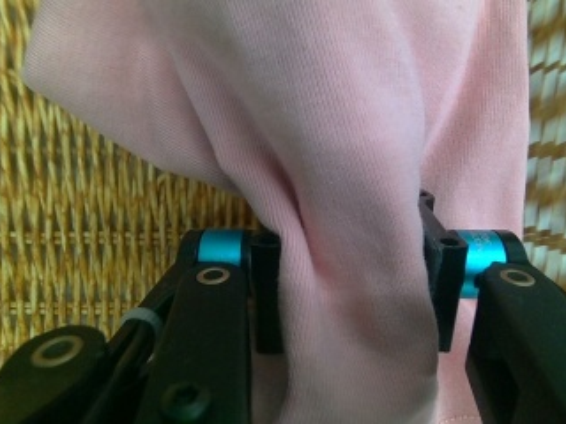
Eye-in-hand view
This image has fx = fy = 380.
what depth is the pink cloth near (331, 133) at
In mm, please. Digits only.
79
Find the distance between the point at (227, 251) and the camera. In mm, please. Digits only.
89
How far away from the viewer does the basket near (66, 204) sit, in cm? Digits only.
16.1
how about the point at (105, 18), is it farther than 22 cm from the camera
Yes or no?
No
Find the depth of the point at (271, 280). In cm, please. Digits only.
8.8
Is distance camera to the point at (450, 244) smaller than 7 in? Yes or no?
Yes
